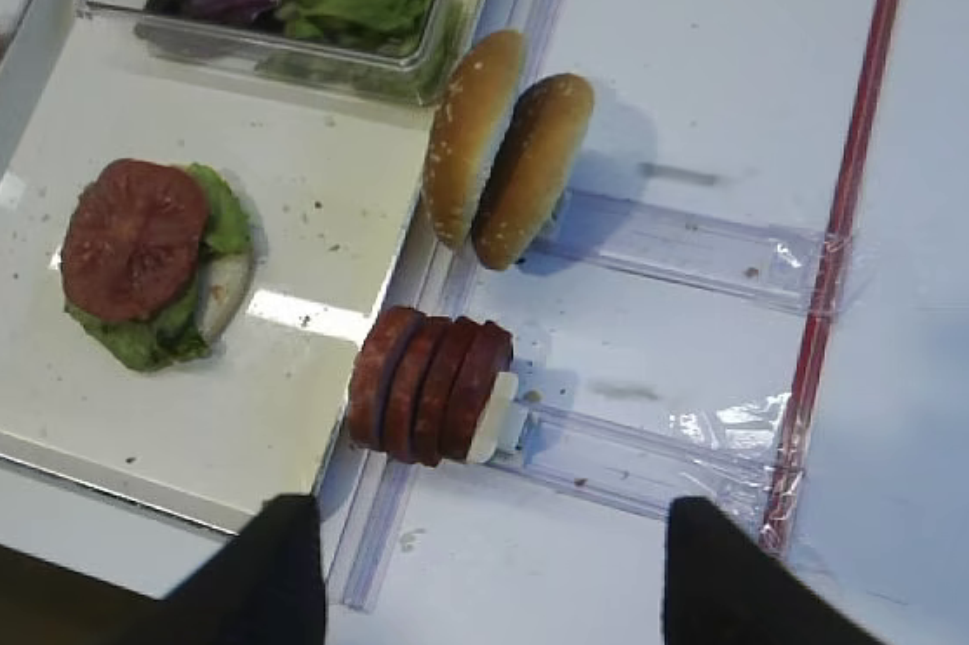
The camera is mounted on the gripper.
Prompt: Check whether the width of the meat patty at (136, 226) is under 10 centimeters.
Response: Yes.

